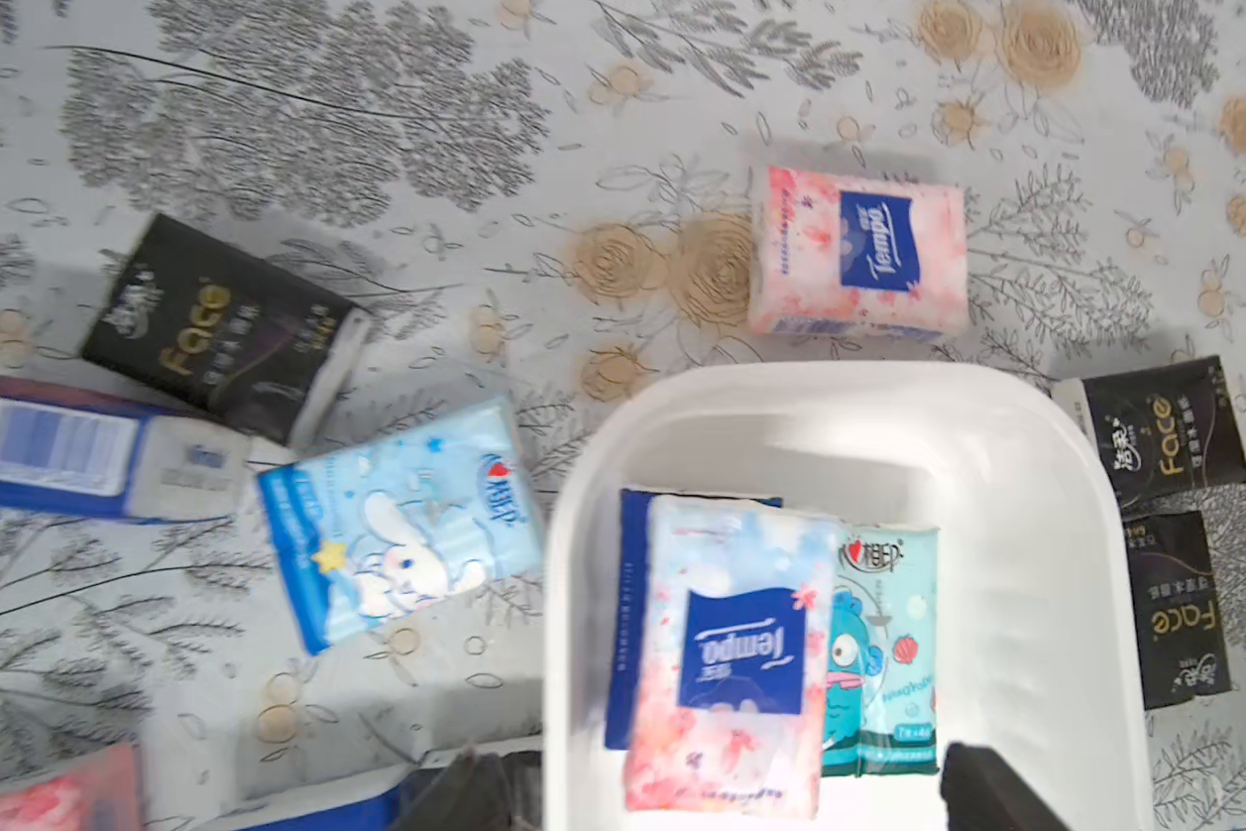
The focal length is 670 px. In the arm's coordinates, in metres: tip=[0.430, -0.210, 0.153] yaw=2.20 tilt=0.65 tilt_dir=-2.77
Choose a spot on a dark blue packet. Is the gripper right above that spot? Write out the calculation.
Dark blue packet: at (628, 616)
Going straight down, the gripper lands at: (654, 662)
Offset right in the picture ≈ -0.006 m
Offset up in the picture ≈ 0.009 m
Picture right, in the arm's axes = (cos(yaw), sin(yaw)) = (cos(2.20), sin(2.20)) = (-0.589, 0.808)
Picture up, in the arm's axes = (-sin(yaw), cos(yaw)) = (-0.808, -0.589)
Move = offset right * picture right + offset up * picture up = -0.006 * (-0.589, 0.808) + 0.009 * (-0.808, -0.589) = (-0.004, -0.010) m
Target = tip + move = (0.430, -0.210) + (-0.004, -0.010) = (0.426, -0.220) m
Distance to move = sqrt((-0.004)^2 + (-0.010)^2) = 0.011 m
Lined up (within 0.02 m)? 0.011 < 0.02, so yes
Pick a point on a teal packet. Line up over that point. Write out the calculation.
Teal packet: at (882, 646)
Going straight down, the gripper lands at: (654, 662)
Offset right in the picture ≈ 0.075 m
Offset up in the picture ≈ -0.004 m
Picture right, in the arm's axes = (cos(yaw), sin(yaw)) = (cos(2.20), sin(2.20)) = (-0.589, 0.808)
Picture up, in the arm's axes = (-sin(yaw), cos(yaw)) = (-0.808, -0.589)
Move = offset right * picture right + offset up * picture up = 0.075 * (-0.589, 0.808) + (-0.004) * (-0.808, -0.589) = (-0.041, 0.063) m
Target = tip + move = (0.430, -0.210) + (-0.041, 0.063) = (0.389, -0.147) m
Distance to move = sqrt((-0.041)^2 + 0.063^2) = 0.075 m
Lined up already (within 0.02 m)? 0.075 >= 0.02, so no
